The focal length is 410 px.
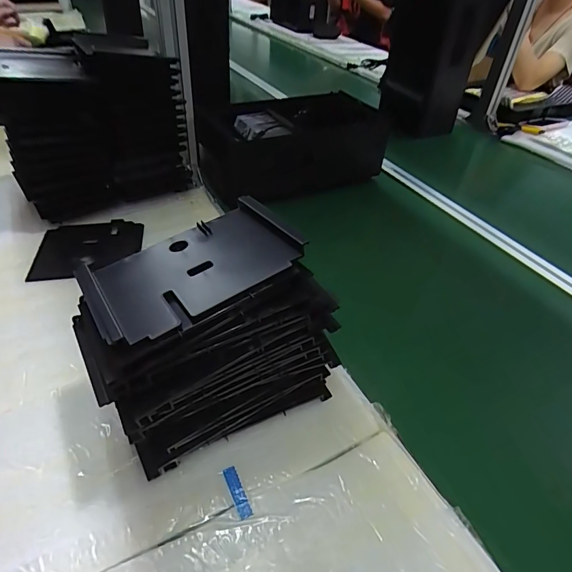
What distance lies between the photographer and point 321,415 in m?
0.445

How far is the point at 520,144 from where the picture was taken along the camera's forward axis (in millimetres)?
1111

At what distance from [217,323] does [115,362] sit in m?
0.080

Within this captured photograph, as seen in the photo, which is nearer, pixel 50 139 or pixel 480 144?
pixel 50 139

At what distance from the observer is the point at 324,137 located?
780mm

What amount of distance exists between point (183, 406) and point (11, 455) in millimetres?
199

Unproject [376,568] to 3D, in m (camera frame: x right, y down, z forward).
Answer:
(0.076, 0.235, 0.343)

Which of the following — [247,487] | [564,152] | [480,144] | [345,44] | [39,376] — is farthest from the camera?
[345,44]

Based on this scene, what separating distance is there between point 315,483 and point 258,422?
81 millimetres

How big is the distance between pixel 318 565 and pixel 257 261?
0.262 metres

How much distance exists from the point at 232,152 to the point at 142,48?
0.230 meters

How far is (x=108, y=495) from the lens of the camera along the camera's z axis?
15.06 inches

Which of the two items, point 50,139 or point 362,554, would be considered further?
point 50,139

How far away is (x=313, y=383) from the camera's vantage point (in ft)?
1.448

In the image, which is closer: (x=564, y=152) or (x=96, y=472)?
(x=96, y=472)

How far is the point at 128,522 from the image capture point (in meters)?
0.367

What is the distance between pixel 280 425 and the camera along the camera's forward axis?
0.434 metres

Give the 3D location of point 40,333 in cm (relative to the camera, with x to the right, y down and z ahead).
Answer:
(-31.2, 6.0, 52.3)

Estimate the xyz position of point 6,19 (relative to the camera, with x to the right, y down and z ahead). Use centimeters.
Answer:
(-79.5, -75.8, 116.9)

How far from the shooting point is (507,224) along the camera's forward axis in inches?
65.89

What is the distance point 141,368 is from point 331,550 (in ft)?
0.739

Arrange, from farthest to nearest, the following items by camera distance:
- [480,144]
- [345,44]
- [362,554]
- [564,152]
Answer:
[345,44] > [480,144] > [564,152] > [362,554]

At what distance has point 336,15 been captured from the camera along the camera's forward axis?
2217mm
